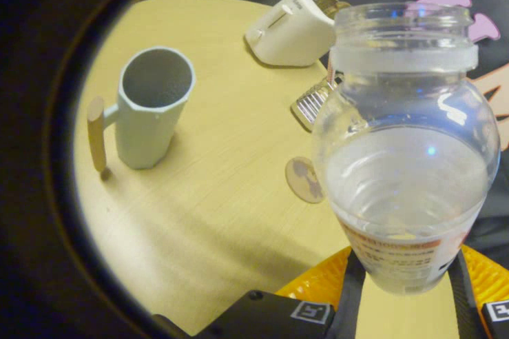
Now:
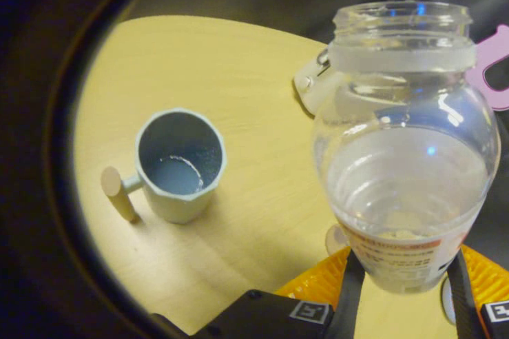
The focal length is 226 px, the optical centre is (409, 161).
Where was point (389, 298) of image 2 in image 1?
hidden
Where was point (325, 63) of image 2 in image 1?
[276, 17]
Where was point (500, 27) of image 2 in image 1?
out of view
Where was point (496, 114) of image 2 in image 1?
hidden
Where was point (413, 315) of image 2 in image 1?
hidden
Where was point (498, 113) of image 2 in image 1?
hidden
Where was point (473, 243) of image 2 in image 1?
hidden
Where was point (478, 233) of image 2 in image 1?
hidden
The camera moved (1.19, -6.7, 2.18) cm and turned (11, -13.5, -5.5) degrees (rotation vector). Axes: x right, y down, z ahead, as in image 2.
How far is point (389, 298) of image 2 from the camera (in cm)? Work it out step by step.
Match in image 1: hidden, so can't triangulate
Depth: about 30.4 cm
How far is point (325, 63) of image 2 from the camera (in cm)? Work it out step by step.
Match in image 1: (276, 17)
Lens distortion: too large to triangulate
Depth: about 37.1 cm
